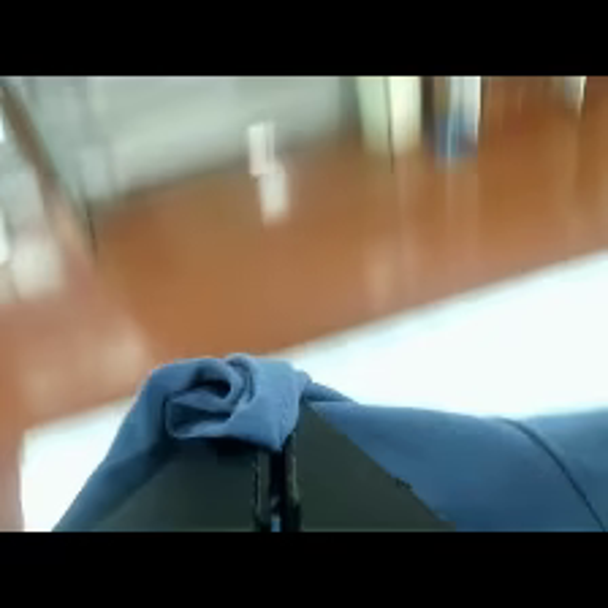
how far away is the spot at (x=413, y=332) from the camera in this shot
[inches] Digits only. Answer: 38.1
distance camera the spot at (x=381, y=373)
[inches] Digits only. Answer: 36.1
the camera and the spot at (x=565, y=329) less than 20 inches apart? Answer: no
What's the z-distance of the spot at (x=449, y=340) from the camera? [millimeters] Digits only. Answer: 942
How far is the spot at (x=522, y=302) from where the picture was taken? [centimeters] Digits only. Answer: 97.2
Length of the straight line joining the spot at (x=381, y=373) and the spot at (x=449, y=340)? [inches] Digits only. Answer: 4.5
